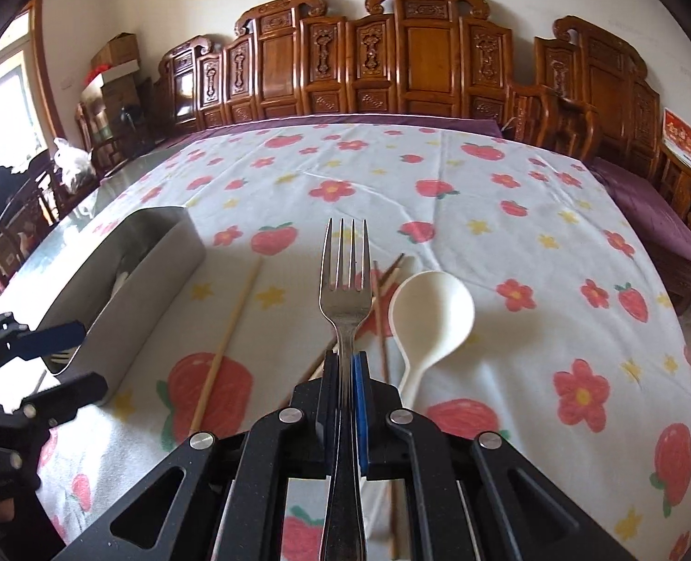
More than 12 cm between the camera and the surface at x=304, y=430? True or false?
False.
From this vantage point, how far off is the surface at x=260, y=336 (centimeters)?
Approximately 19.9 cm.
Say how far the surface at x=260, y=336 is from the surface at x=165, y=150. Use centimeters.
Approximately 90.2 cm.
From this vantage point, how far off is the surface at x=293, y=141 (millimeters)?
Approximately 511 mm.
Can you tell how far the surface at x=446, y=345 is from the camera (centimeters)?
Approximately 17.0 cm.
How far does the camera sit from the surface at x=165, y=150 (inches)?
Approximately 29.2 in.
